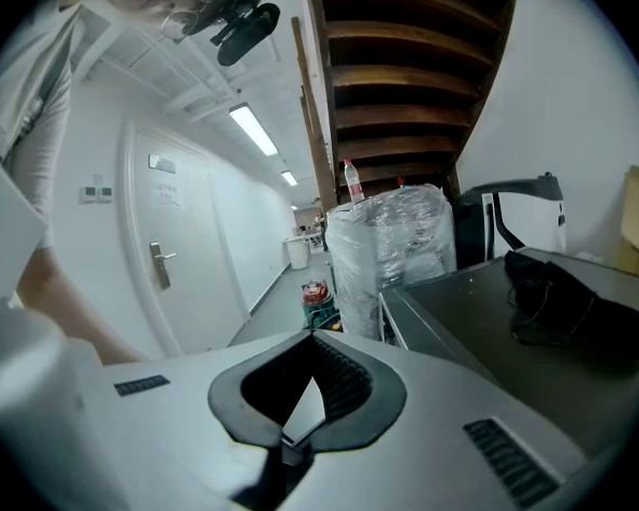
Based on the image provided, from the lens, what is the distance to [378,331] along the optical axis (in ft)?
2.12

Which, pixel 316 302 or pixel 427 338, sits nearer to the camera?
pixel 427 338

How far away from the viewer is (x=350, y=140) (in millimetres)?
1077

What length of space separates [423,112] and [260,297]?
110.53 inches

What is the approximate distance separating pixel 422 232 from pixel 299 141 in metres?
2.81

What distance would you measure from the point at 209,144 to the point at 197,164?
1.471 feet

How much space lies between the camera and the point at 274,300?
2.41 meters

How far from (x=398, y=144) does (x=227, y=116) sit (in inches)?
77.66

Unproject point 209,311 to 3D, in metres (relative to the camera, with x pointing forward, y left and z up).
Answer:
(1.305, 1.015, -0.533)

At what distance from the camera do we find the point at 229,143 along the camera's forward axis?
6.239 feet

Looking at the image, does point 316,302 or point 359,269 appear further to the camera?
point 316,302

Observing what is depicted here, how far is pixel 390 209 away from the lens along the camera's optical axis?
1.809ft

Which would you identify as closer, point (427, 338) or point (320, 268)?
point (427, 338)

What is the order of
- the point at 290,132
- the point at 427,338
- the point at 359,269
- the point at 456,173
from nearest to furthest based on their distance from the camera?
the point at 427,338 < the point at 359,269 < the point at 456,173 < the point at 290,132

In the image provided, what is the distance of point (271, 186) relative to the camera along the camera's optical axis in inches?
143.69

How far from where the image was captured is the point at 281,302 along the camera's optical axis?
2.29 metres

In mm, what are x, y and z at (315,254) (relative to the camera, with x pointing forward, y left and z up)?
(4472, 120, 13)

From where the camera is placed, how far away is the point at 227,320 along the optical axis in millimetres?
1518

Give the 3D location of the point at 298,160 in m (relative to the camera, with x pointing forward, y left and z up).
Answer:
(3.286, 0.483, 2.132)

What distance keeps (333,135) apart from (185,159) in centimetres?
139.4

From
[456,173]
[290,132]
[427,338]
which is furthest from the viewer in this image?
[290,132]

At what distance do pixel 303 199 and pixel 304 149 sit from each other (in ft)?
4.90

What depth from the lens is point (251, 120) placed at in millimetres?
1297
